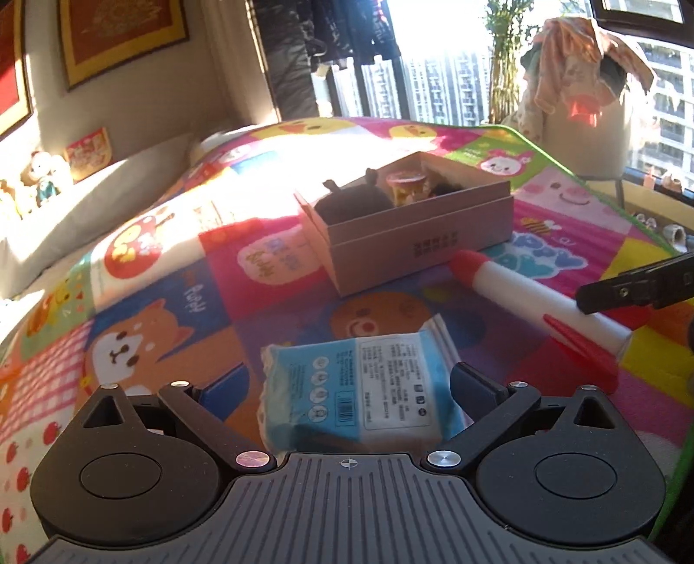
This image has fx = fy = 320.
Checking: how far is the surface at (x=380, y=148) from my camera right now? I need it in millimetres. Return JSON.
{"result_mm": 597}
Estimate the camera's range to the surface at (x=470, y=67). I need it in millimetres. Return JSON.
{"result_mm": 2069}
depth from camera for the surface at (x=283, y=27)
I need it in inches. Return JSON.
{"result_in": 45.2}
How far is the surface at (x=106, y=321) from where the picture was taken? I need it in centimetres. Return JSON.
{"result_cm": 34.9}
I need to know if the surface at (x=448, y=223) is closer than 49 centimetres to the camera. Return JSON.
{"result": true}
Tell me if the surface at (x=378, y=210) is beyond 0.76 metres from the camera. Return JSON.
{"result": false}
